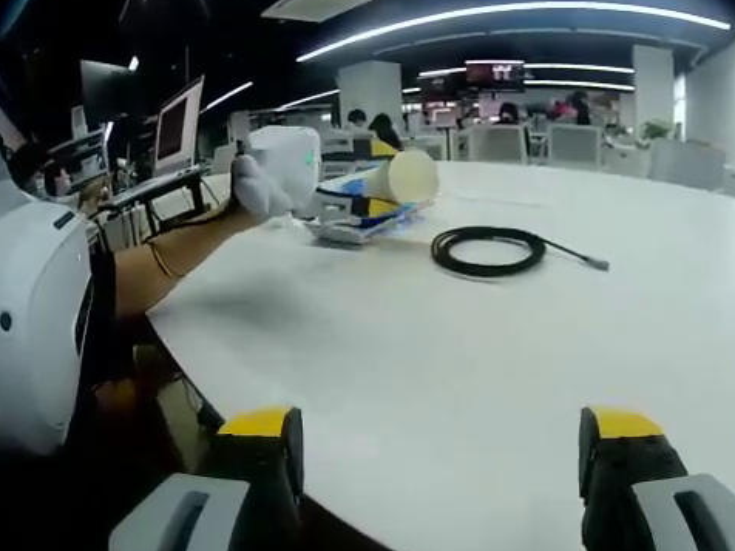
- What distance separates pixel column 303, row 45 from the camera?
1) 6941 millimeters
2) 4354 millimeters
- 2
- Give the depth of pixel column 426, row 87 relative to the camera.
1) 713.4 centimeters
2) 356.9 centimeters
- 2
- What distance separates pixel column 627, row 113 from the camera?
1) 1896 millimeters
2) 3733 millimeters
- 2
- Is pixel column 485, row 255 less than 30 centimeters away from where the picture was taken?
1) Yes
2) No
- 2
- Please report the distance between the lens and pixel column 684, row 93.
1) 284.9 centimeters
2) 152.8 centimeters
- 1
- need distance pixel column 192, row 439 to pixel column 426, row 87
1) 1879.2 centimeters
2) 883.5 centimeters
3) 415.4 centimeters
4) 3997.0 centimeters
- 3
